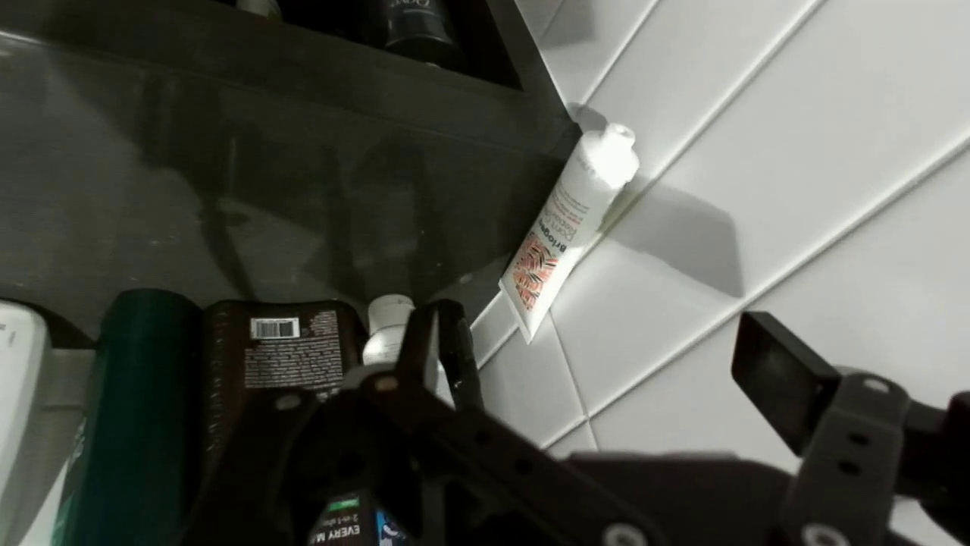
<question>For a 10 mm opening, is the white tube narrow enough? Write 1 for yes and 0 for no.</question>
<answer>0</answer>
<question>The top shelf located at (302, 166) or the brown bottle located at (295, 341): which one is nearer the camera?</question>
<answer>Going with the top shelf.</answer>
